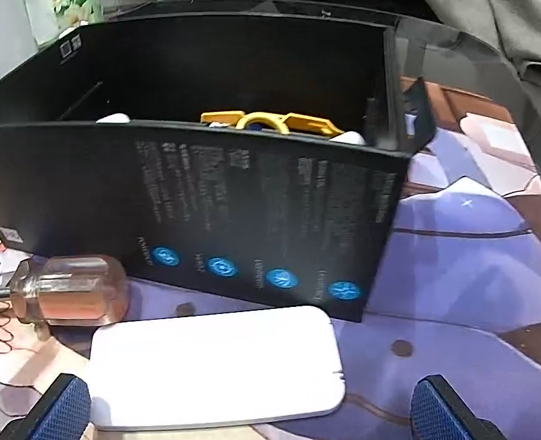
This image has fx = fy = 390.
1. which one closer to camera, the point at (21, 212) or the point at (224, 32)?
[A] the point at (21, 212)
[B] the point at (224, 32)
A
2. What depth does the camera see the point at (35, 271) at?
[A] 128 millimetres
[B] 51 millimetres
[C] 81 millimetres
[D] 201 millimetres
A
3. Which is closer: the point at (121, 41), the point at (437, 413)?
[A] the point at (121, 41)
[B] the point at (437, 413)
B
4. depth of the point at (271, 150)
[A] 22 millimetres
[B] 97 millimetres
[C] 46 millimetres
B
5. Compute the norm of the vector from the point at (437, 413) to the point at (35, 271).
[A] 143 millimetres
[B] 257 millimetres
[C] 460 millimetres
A
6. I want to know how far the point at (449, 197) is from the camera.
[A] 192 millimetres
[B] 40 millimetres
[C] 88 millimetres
A
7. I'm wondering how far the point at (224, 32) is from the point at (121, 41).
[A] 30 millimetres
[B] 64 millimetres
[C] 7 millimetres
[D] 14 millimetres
B
